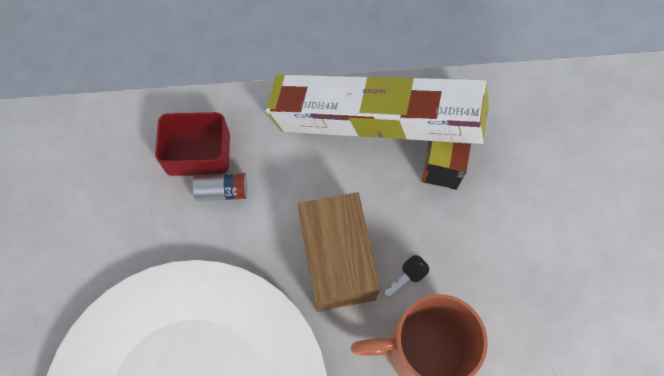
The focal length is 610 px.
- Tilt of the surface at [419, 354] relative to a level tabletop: 0°
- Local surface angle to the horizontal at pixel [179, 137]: 0°
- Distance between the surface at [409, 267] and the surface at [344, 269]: 84 millimeters
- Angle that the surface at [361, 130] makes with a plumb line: 0°
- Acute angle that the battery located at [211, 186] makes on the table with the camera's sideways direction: 3°
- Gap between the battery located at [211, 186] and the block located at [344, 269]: 57 millimeters
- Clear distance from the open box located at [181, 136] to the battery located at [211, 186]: 5 millimeters
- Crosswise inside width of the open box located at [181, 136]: 49 millimeters
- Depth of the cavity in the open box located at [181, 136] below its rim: 33 millimeters
